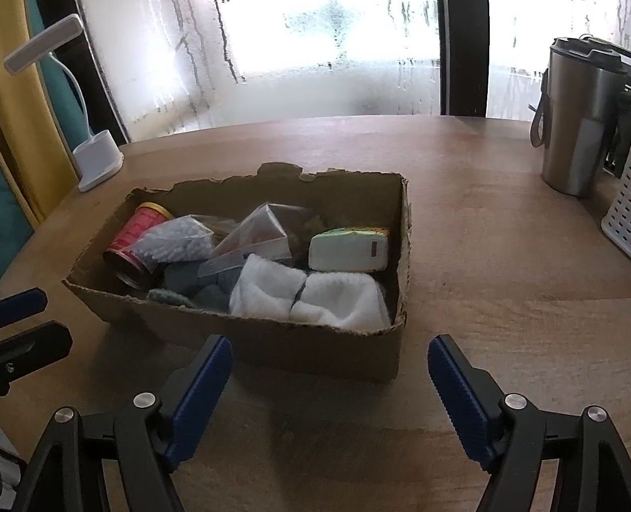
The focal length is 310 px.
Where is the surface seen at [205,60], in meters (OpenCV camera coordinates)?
(-0.218, -0.378, 0.494)

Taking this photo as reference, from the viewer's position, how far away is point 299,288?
172mm

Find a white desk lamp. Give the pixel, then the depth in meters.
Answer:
(97, 160), 0.482 meters

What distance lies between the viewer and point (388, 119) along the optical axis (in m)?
0.440

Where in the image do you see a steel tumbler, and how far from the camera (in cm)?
[576, 121], 20.0 cm

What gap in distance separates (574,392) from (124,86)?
2.957 feet

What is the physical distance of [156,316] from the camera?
6.73 inches

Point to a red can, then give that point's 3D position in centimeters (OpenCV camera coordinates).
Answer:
[137, 236], at (-14.9, -1.6, 23.2)

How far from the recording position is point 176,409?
71 millimetres

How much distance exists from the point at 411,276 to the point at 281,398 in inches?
5.09

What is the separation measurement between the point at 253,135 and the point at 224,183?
0.266 metres

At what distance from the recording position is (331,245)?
184 millimetres

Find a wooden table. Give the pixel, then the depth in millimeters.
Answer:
(511, 277), 208 millimeters

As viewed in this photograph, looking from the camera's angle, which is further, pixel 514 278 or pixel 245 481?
pixel 514 278

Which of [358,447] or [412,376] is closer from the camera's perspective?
[358,447]

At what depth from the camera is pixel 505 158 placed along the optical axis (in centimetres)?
32.2

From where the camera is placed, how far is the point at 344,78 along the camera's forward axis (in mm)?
483

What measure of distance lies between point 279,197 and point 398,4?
409 millimetres

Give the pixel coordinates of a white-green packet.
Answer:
(349,249)

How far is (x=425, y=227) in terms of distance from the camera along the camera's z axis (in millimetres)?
264

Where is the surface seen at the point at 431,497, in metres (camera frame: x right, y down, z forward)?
(0.060, 0.131, 0.123)

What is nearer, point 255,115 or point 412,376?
point 412,376

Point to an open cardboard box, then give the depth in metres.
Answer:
(334, 347), 0.146 metres
